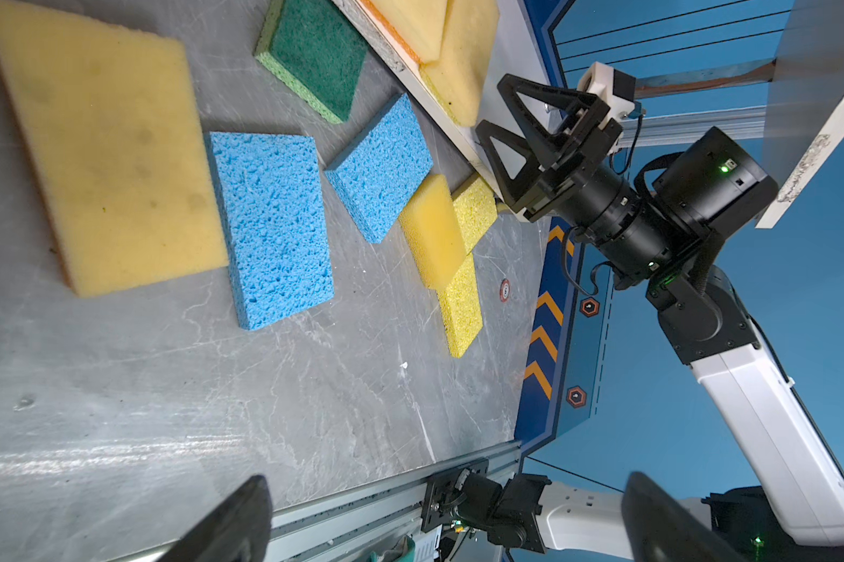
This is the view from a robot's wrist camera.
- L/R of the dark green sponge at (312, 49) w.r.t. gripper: left
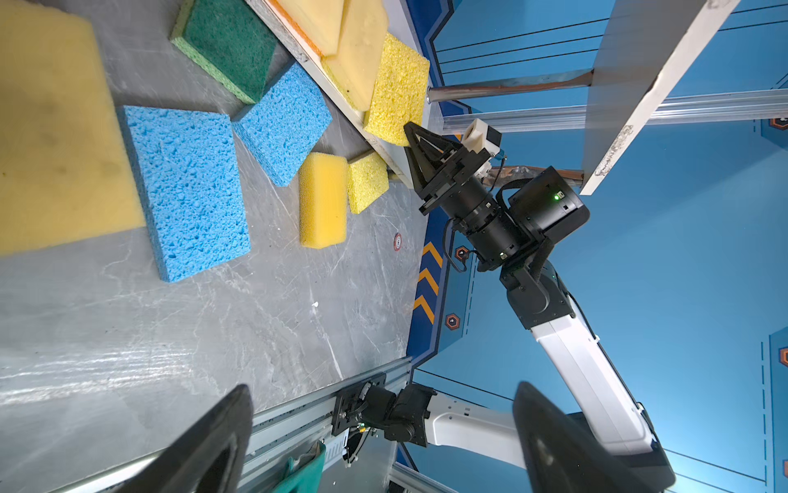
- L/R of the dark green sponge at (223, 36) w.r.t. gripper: left
